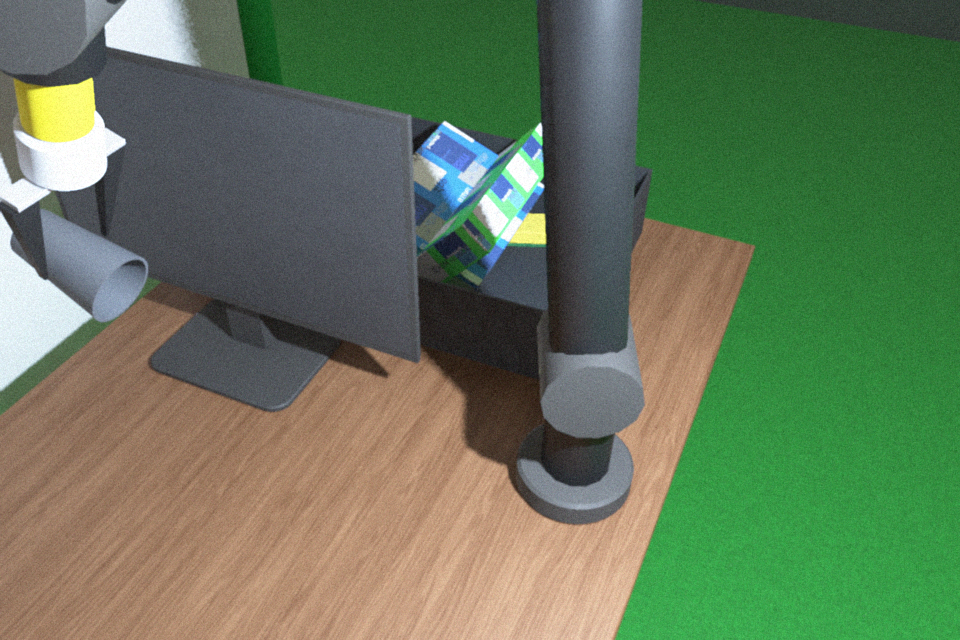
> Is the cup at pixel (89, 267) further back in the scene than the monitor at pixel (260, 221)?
No
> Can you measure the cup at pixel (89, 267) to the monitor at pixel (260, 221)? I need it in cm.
The monitor at pixel (260, 221) lies at a distance from the cup at pixel (89, 267) of about 25 cm.
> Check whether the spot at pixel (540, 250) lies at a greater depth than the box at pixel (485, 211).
Yes
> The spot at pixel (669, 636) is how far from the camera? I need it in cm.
From the viewpoint of this photo, the spot at pixel (669, 636) is 168 cm away.
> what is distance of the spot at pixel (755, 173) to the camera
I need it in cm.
From the lens, the spot at pixel (755, 173) is about 300 cm away.
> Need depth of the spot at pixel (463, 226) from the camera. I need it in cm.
The photo places the spot at pixel (463, 226) at a depth of 113 cm.
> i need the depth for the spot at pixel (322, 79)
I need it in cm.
From where the picture was taken, the spot at pixel (322, 79) is about 350 cm away.
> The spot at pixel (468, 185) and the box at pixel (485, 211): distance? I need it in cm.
The Euclidean distance from the spot at pixel (468, 185) to the box at pixel (485, 211) measures 17 cm.
